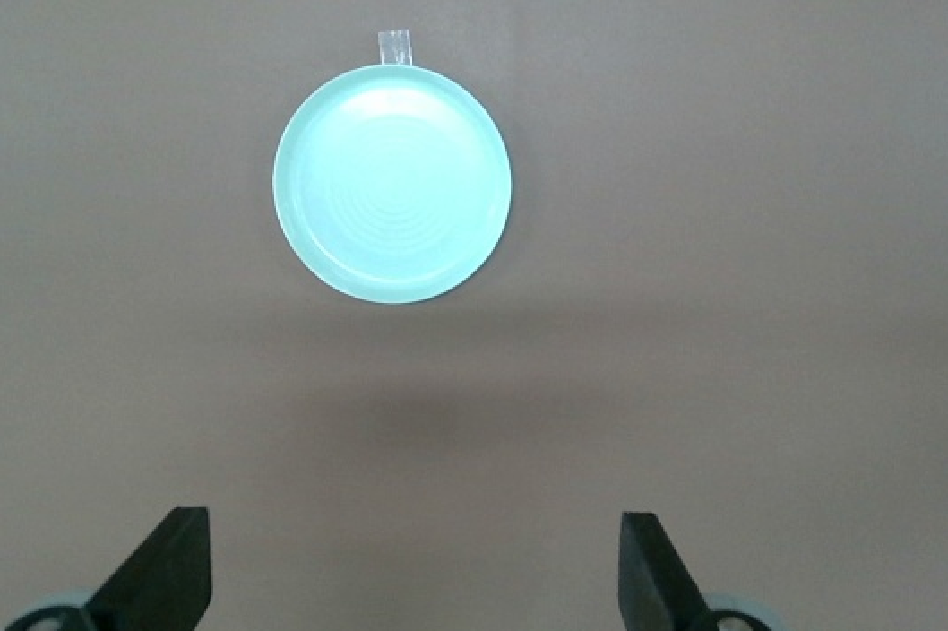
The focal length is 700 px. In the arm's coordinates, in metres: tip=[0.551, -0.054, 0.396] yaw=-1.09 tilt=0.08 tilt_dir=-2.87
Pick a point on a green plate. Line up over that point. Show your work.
Green plate: at (391, 187)
Where the gripper would land: (456, 259)
Error right in the picture ≈ -0.049 m
Error up in the picture ≈ 0.057 m
Picture right, in the arm's axes = (cos(yaw), sin(yaw)) = (cos(-1.09), sin(-1.09)) = (0.462, -0.887)
Picture up, in the arm's axes = (-sin(yaw), cos(yaw)) = (0.887, 0.462)
Move = error right × picture right + error up × picture up = -0.049 × (0.462, -0.887) + 0.057 × (0.887, 0.462) = (0.028, 0.070) m
New position = tip + move = (0.551, -0.054) + (0.028, 0.070) = (0.579, 0.016) m
Length of the move = √(0.028² + 0.070²) = 0.075 m
Already lined up (within 0.02 m)? 0.075 ≥ 0.02, so no
